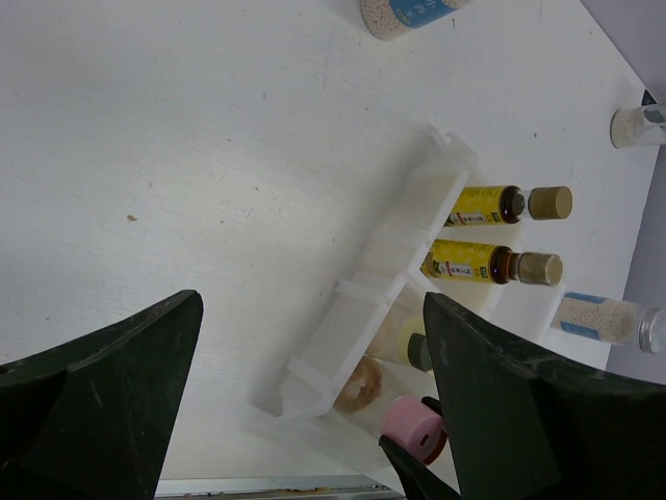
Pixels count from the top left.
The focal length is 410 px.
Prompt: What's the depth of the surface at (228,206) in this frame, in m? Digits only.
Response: 0.353

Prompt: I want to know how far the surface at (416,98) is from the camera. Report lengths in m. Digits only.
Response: 0.449

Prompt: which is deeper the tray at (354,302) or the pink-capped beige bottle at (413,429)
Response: tray

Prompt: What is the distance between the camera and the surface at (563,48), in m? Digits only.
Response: 0.582

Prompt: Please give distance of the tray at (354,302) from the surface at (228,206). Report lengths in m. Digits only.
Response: 0.145

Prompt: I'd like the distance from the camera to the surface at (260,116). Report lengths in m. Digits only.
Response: 0.359

